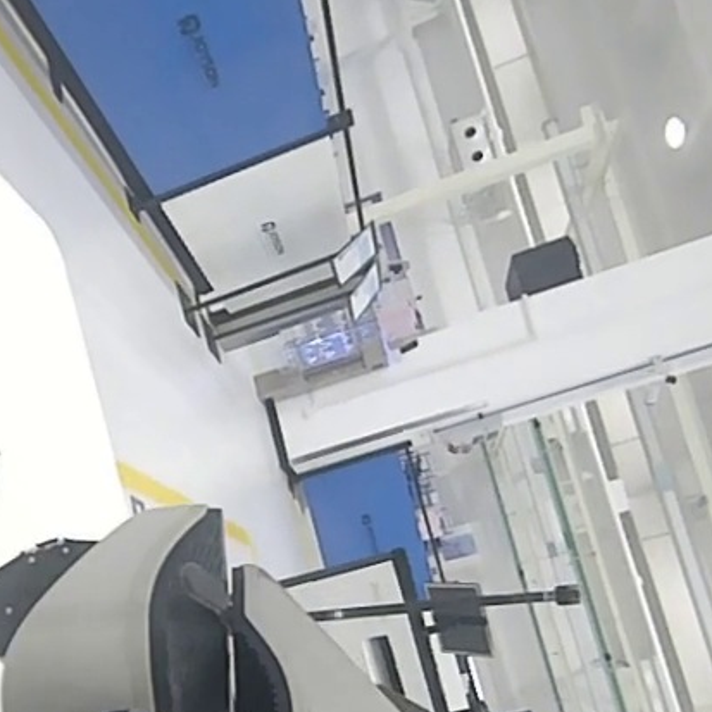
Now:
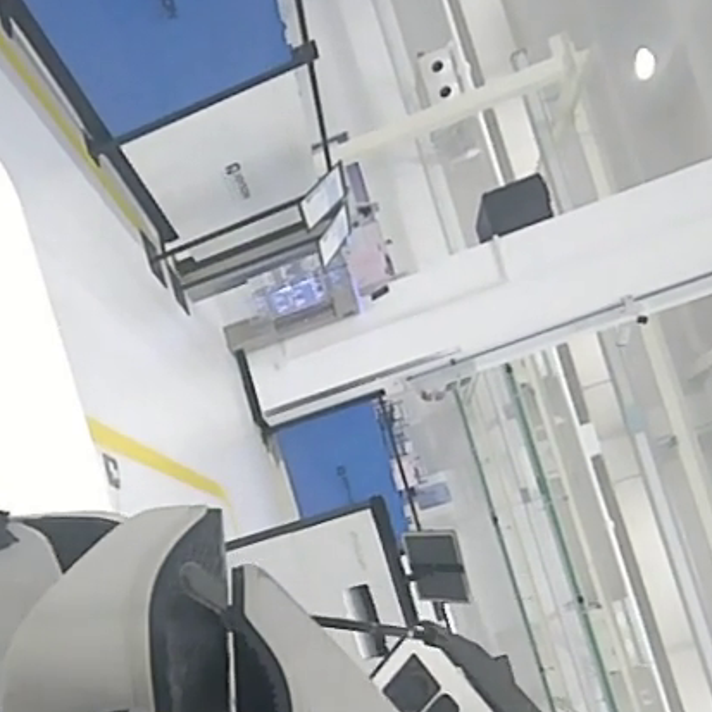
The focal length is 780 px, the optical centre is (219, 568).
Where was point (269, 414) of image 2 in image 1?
[296, 462]
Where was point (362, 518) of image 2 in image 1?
[384, 568]
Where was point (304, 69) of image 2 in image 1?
[340, 135]
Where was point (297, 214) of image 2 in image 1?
[329, 270]
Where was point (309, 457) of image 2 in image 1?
[335, 505]
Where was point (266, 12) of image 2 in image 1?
[304, 81]
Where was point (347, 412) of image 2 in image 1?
[373, 462]
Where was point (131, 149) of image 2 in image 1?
[171, 206]
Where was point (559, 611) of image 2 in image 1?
[585, 667]
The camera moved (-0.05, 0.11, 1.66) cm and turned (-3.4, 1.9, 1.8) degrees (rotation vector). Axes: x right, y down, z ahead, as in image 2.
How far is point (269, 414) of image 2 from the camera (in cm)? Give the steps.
Match in image 1: (296, 462)
Lens distortion: small
With the camera's turn undone = (296, 462) rotated by (3.4, -1.9, -1.8) degrees = (266, 413)
Shift in x = 266 - 269 = -3 px, too small to triangulate
Estimated depth ≈ 408.2 cm
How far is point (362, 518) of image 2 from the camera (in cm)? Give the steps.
Match in image 1: (384, 568)
Lens distortion: small
With the camera's turn undone = (384, 568) rotated by (3.4, -1.9, -1.8) degrees = (357, 517)
Shift in x = 357 - 362 = -5 px, too small to triangulate
Estimated depth ≈ 103.8 cm
